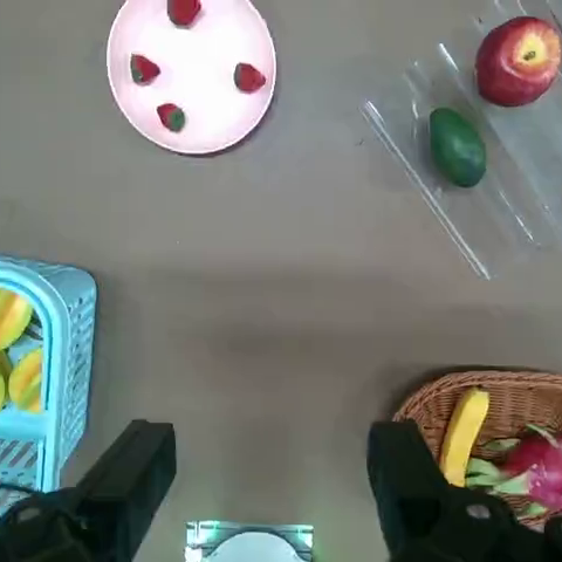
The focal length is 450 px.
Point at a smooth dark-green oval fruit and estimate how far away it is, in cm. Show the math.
Location: (458, 149)
Endpoints: (455, 112), (459, 185)
Apparent span = sqrt((459 - 455)^2 + (185 - 112)^2) = 73 px
Real span: about 8.3 cm
Depth = focal length * real span / apparent span = 450 * 8.3 / 73 = 51.2 cm
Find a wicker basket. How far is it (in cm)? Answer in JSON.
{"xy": [543, 398], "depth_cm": 66.0}
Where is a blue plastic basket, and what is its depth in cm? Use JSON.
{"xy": [18, 447], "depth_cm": 61.3}
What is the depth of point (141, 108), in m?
0.552
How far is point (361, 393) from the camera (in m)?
0.669
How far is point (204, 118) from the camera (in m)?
0.559
